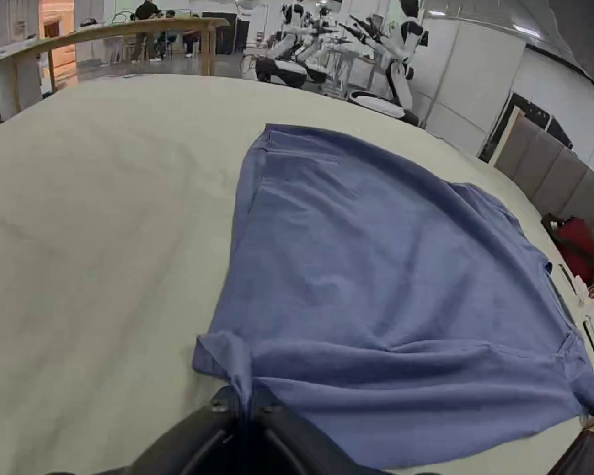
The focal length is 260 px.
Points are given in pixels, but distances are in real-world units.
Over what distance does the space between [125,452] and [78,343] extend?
76 millimetres

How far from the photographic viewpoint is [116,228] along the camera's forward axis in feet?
0.61

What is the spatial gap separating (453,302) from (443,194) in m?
0.18

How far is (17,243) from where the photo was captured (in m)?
0.14

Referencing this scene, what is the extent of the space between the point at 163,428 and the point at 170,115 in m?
0.50

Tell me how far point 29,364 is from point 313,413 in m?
0.18

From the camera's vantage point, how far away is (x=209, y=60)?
1.38 metres

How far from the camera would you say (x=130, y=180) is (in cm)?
24.3

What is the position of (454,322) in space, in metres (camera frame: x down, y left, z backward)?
(0.068, -0.143, -0.200)

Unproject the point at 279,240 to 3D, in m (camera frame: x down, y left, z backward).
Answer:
(0.002, 0.014, -0.210)

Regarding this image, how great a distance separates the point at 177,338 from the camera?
13.8cm

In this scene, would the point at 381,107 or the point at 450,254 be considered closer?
the point at 450,254

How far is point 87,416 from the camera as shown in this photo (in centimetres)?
8.4

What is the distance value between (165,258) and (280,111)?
0.51 metres

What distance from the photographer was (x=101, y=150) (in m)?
0.29

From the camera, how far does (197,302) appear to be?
0.522ft

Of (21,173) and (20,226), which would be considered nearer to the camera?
(20,226)

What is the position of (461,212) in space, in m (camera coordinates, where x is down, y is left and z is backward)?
(-0.042, -0.233, -0.328)

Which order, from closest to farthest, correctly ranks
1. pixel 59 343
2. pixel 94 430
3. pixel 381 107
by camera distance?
pixel 94 430 < pixel 59 343 < pixel 381 107

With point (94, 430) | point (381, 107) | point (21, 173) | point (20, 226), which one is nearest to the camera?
point (94, 430)

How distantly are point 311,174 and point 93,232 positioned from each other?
0.24m

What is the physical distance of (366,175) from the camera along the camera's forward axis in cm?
33.3

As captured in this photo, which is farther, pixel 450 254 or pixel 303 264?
pixel 450 254
